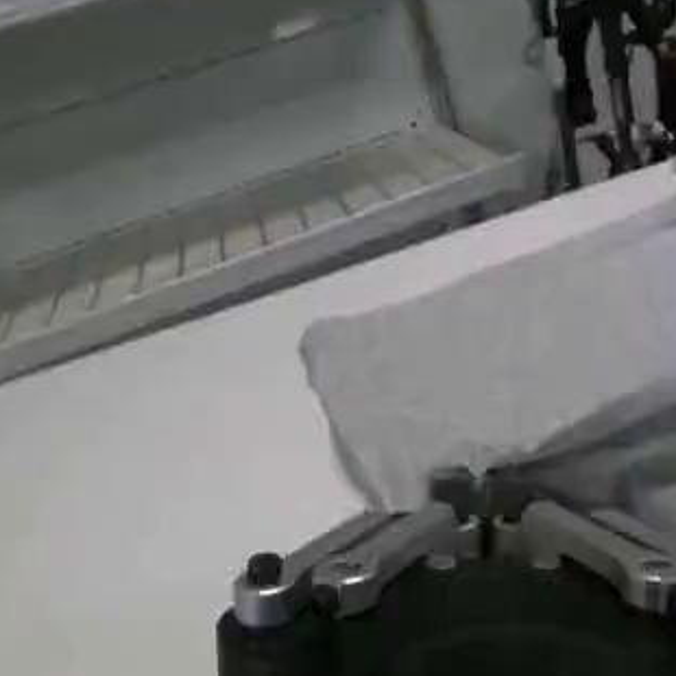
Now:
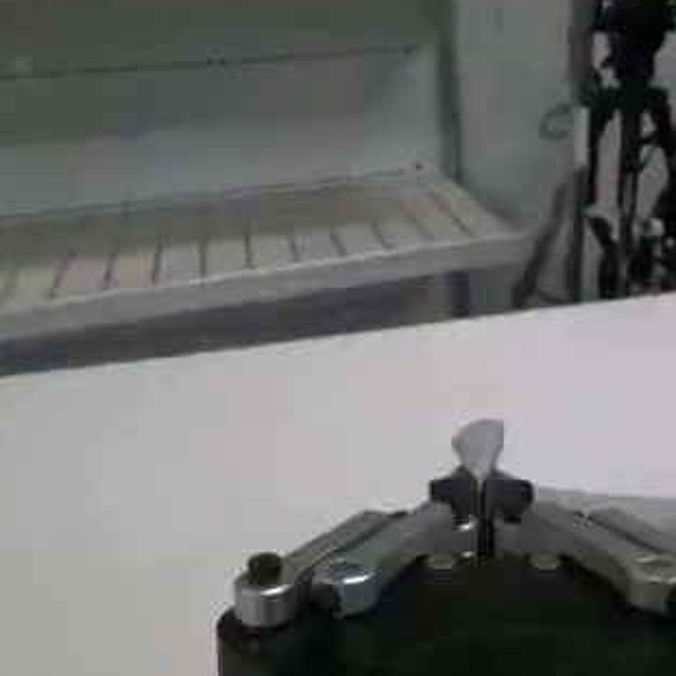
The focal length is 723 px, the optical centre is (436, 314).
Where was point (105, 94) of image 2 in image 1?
[105, 120]
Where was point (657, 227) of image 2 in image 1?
[658, 127]
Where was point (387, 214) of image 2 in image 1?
[388, 172]
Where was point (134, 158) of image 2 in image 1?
[145, 174]
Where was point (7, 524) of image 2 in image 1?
[67, 474]
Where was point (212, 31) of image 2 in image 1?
[190, 37]
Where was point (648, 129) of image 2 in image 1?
[628, 30]
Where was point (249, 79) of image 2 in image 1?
[235, 75]
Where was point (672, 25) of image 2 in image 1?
out of view
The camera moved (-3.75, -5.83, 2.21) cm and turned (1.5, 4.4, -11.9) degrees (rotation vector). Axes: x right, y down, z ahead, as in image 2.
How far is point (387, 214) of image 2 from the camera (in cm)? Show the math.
In image 1: (388, 172)
Lens distortion: small
Without the rotation = (388, 172) rotated by (-1.5, -4.4, 11.9) degrees = (361, 178)
Disparity in y = 178 − 214 = -36 px
Pixels from centre = 178 − 314 = -136 px
Depth = (focal length × move down − pixels from centre × move ahead) / disparity = (723 × (-5.83) − (-136) × 2.21) / (-36) = (-4215.09 − (-300.56)) / (-36) = -3914.53 / (-36) = 108.7 cm
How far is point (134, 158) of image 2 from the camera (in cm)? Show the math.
In image 1: (145, 174)
Lens distortion: small
Without the rotation = (145, 174) rotated by (-1.5, -4.4, 11.9) degrees = (115, 125)
Disparity in y = 125 − 158 = -33 px
Pixels from centre = 125 − 314 = -189 px
Depth = (focal length × move down − pixels from centre × move ahead) / disparity = (723 × (-5.83) − (-189) × 2.21) / (-33) = (-4215.09 − (-417.69)) / (-33) = -3797.4 / (-33) = 115.1 cm
